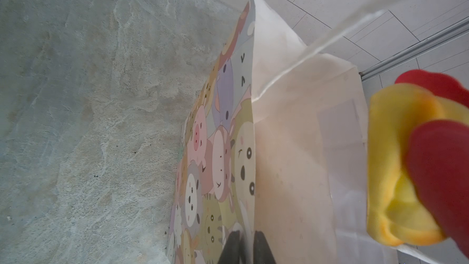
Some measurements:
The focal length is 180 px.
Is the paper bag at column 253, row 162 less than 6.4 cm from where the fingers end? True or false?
true

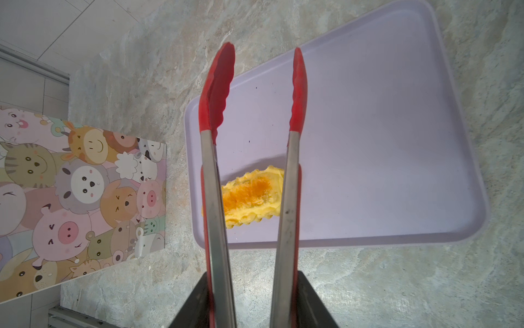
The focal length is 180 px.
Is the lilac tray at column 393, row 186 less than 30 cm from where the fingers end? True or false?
true

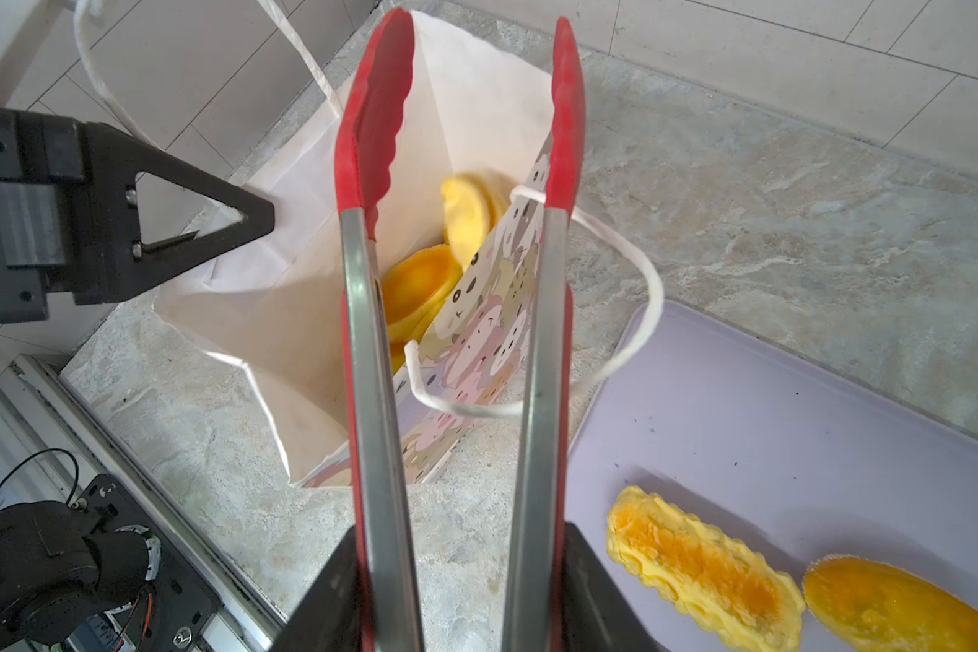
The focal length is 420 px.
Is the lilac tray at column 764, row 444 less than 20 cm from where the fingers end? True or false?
false

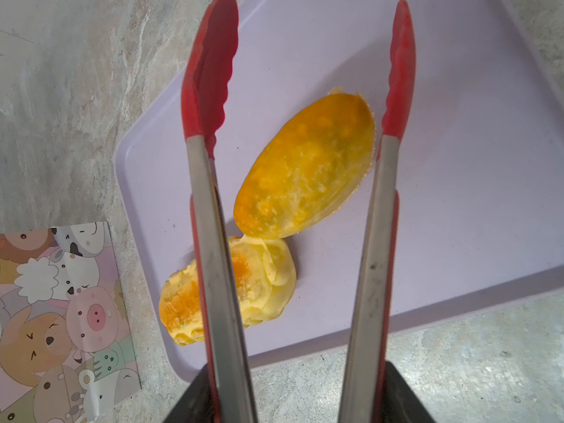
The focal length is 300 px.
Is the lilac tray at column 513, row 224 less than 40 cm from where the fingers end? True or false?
true

